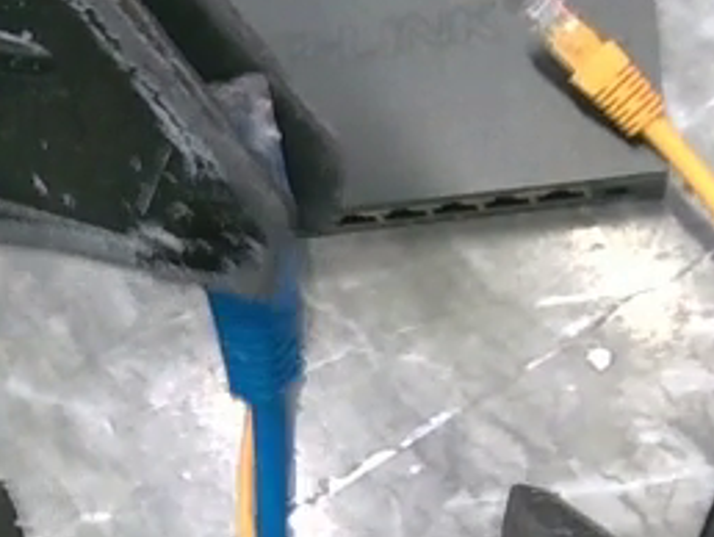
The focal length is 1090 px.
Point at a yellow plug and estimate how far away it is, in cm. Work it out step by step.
Position in the image: (596, 65)
Endpoints: (530, 0), (653, 124)
Size in the image = √((653 − 530)² + (124 − 0)²) = 175 px
Actual size ≈ 4.4 cm
Depth = focal length × actual size / size in the image = 1090 × 4.4 / 175 = 27.4 cm
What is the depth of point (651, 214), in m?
0.30
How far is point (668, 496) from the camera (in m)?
0.29
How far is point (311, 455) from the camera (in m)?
0.33
